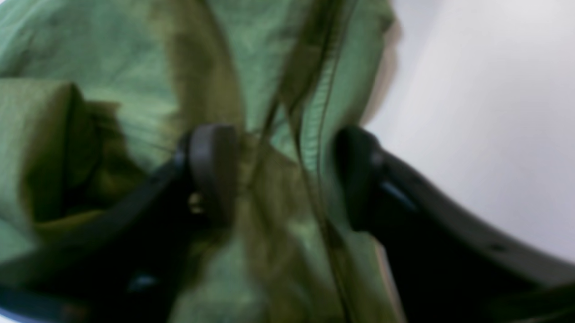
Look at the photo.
Pixel (442, 63) is at a depth of 11.3 centimetres.
The distance between the lens and pixel (285, 11) is 9.2 centimetres.
Pixel (285, 11) lies at a distance from pixel (383, 75) of about 5.2 centimetres.
